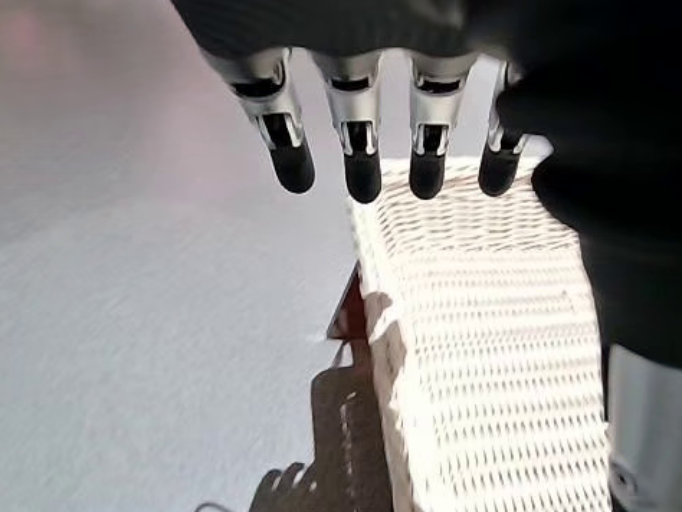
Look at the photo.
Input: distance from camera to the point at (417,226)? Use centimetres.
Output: Roughly 36.2cm.
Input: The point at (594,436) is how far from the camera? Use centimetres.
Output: About 27.5cm from the camera.
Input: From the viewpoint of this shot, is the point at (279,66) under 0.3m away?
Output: yes
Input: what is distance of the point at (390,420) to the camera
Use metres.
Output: I'd estimate 0.208m.
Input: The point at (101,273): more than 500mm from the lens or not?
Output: yes
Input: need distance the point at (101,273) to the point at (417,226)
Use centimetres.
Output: My estimate is 46.9cm.
